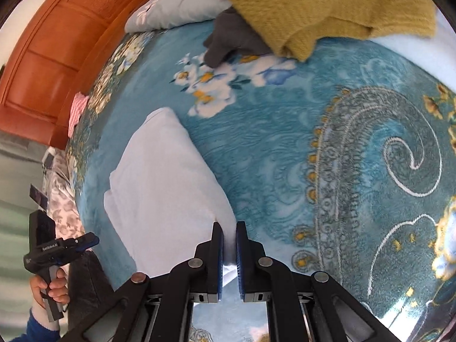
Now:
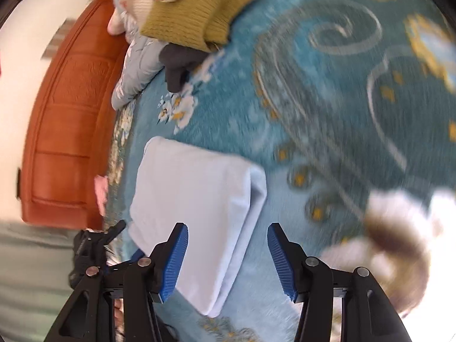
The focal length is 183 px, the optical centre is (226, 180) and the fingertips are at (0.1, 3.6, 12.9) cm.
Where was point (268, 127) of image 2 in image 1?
[301, 202]
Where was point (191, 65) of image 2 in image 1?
[246, 51]
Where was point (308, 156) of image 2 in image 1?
[318, 250]
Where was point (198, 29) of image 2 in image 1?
[287, 29]
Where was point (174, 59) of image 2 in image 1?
[232, 34]
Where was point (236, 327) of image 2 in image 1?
[195, 326]
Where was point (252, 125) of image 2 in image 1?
[287, 187]
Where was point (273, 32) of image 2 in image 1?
[359, 98]
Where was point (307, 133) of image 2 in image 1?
[329, 233]
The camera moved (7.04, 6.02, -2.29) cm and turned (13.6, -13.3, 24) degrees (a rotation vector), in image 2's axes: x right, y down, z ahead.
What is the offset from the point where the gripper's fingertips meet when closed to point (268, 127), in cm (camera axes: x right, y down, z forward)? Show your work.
Same point in image 1: (301, 202)
Lens distortion: small
Without the rotation = (301, 202) rotated by (-13.6, 13.3, -24) degrees = (373, 204)
Disparity in x = 373 − 268 = 105 px
Pixels from centre = 373 − 226 = 147 px
Depth = (focal length × move right − pixels from centre × move ahead) ÷ disparity = (183 × 7.04 − 147 × (-2.29)) ÷ 105 = (1288.32 − (-336.63)) ÷ 105 = 1624.95 ÷ 105 = 15.5 cm
Right of the camera ≈ 3.7 cm
Down from the camera ≈ -4.7 cm
From the fingertips = (right, down, depth) − fingertips = (3.7, -4.7, 15.5) − (0.1, 3.6, 12.9) = (3.6, -8.3, 2.6) cm
Between the fingers? no
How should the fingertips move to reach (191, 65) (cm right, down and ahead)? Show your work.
Same point in image 1: (246, 51)
Lens distortion: significant, but it mostly cancels in the depth
Without the rotation = (246, 51) rotated by (-13.6, 13.3, -24) degrees = (243, 99)
Disparity in x = 243 − 191 = 52 px
Pixels from centre = 243 − 226 = 17 px
Depth = (focal length × move right − pixels from centre × move ahead) ÷ disparity = (183 × 7.04 − 17 × (-2.29)) ÷ 52 = (1288.32 − (-38.93)) ÷ 52 = 1327.25 ÷ 52 = 25.5 cm
Right of the camera ≈ -5.8 cm
Down from the camera ≈ -19.0 cm
From the fingertips = (right, down, depth) − fingertips = (-5.8, -19.0, 25.5) − (0.1, 3.6, 12.9) = (-5.9, -22.6, 12.6) cm
Between the fingers? no
